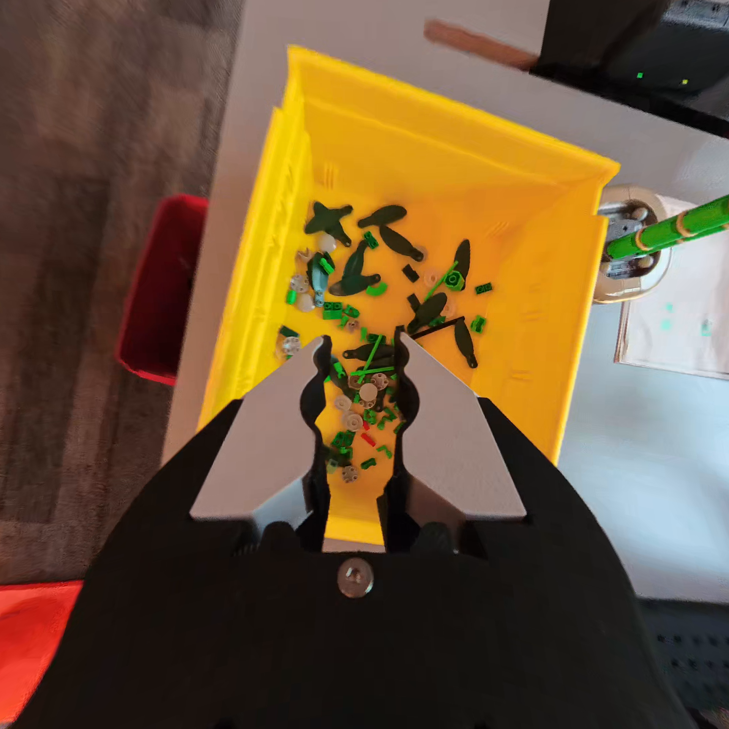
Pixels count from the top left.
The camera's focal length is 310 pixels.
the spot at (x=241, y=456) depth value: 3.0in.
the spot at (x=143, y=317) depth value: 27.0in.
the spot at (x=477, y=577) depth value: 2.0in.
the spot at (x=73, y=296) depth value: 34.2in.
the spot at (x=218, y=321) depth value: 10.2in.
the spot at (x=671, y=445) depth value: 12.9in.
